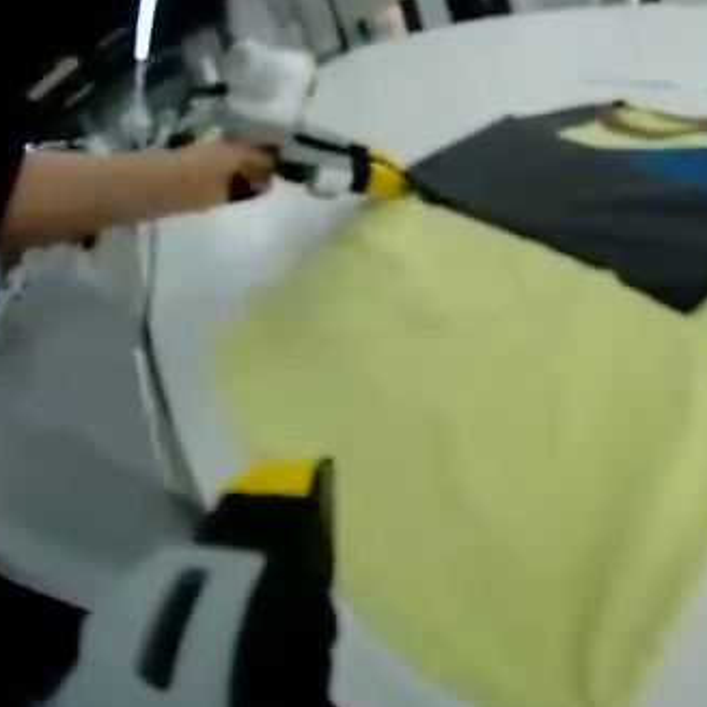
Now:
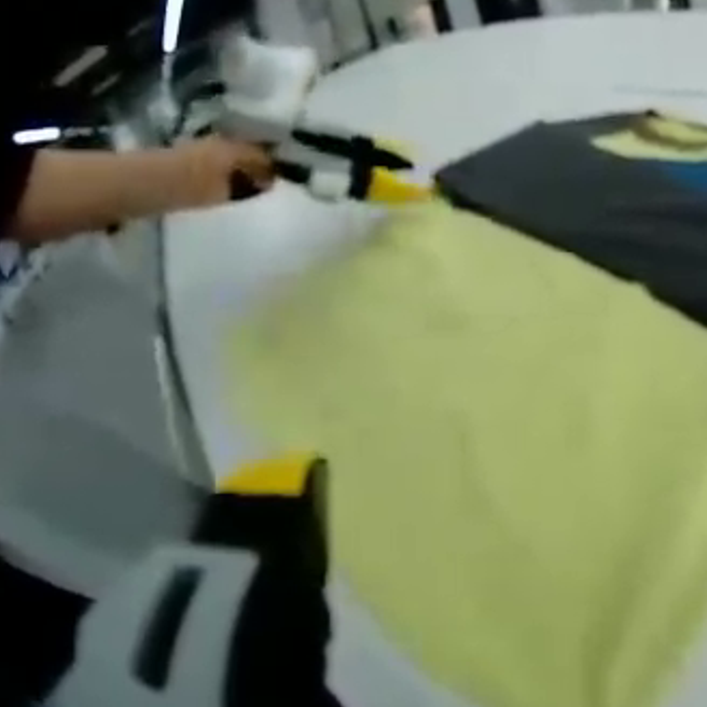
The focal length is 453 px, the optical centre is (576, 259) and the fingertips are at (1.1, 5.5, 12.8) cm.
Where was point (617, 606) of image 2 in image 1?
[594, 595]
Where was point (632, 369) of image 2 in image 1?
[602, 355]
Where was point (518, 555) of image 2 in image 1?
[497, 549]
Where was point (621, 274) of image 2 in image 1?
[591, 262]
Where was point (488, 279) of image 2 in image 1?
[458, 272]
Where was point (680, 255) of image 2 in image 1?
[646, 243]
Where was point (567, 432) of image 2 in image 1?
[540, 421]
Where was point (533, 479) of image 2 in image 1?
[508, 471]
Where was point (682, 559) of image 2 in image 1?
[653, 547]
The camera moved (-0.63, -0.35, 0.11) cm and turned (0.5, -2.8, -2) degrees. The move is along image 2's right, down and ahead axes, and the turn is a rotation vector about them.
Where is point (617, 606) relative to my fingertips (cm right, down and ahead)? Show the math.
Match in image 1: (594, 595)
Lens distortion: too large to triangulate
Depth by eye: about 12.4 cm
Right of the camera: about 1.4 cm
Down from the camera: about 12.1 cm
From the fingertips = (right, down, depth) - fingertips = (1.4, 12.1, 12.4) - (1.1, 5.5, 12.8) = (0.3, 6.6, -0.4) cm
Would the fingertips close on that exact spot? no
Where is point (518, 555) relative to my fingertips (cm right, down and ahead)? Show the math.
Match in image 1: (497, 549)
Lens distortion: too large to triangulate
Depth by eye: about 14.6 cm
Right of the camera: about -2.2 cm
Down from the camera: about 11.3 cm
From the fingertips = (right, down, depth) - fingertips = (-2.2, 11.3, 14.6) - (1.1, 5.5, 12.8) = (-3.3, 5.8, 1.8) cm
Would the fingertips close on that exact spot? no
